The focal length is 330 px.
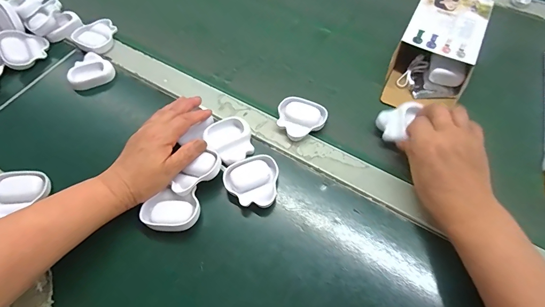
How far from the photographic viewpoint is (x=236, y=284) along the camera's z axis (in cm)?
33.8

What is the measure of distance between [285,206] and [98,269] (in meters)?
0.204

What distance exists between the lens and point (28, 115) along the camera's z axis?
0.458m

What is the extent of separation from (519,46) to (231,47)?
1.412ft

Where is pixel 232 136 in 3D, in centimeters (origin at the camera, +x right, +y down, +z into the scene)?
(-5.0, -2.2, 40.9)

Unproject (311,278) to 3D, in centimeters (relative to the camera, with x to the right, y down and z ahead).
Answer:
(4.0, 12.8, 33.5)

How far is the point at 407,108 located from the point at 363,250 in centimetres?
18.3

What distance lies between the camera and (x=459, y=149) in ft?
1.058

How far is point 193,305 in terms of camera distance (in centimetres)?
32.9

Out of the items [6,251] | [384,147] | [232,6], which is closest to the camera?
[6,251]

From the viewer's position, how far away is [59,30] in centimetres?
51.0

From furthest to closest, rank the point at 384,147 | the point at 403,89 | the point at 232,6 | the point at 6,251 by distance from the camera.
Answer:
1. the point at 232,6
2. the point at 403,89
3. the point at 384,147
4. the point at 6,251

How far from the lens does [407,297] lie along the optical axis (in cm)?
32.3

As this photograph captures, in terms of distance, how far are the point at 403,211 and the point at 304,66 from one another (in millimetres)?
247

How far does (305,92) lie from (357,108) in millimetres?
75

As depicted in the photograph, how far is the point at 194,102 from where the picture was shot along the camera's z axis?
0.424 meters

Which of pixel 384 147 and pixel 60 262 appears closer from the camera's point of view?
pixel 60 262

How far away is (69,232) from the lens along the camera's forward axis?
1.025 ft

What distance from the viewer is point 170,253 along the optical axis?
349 millimetres

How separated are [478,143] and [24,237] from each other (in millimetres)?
439

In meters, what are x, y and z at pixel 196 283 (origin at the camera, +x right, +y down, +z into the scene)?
(-0.079, 0.134, 0.339)

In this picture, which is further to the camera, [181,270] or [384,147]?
[384,147]

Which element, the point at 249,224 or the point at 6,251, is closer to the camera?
the point at 6,251
